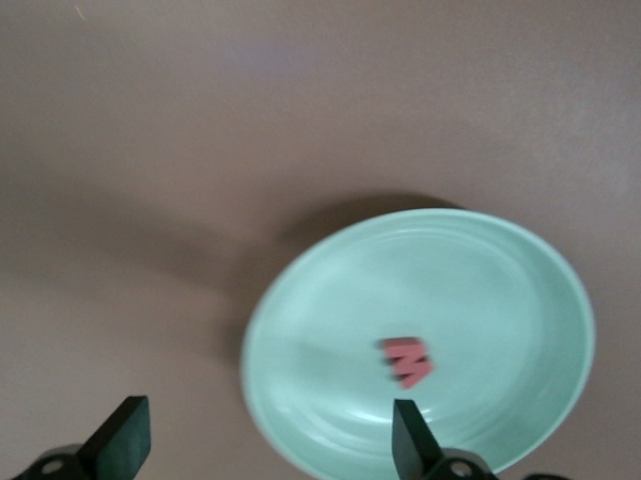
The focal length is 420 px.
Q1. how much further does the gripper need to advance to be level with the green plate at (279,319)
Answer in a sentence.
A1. The remaining forward travel before the fingers are even with the green plate at (279,319) is 78 mm.

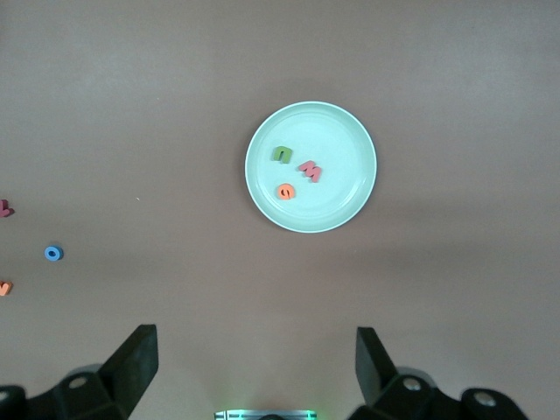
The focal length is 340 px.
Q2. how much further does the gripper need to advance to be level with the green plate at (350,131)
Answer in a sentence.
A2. The remaining forward travel before the fingers are even with the green plate at (350,131) is 361 mm.

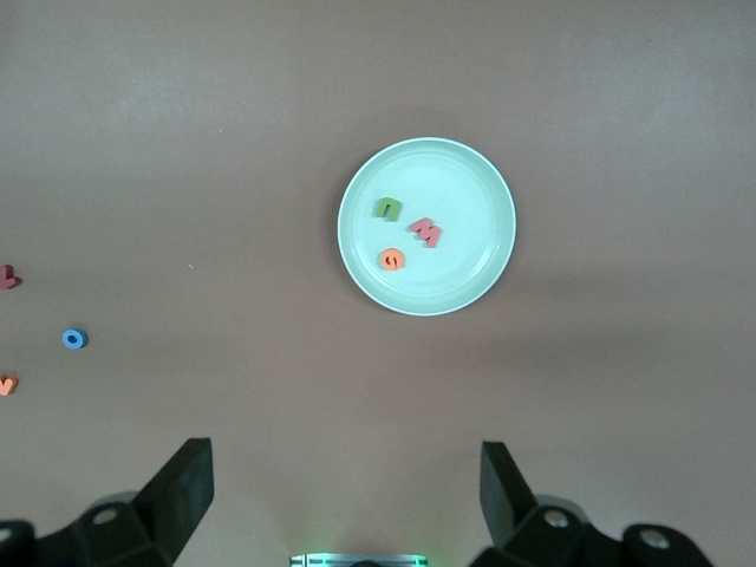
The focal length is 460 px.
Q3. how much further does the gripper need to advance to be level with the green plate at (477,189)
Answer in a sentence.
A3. The remaining forward travel before the fingers are even with the green plate at (477,189) is 364 mm.

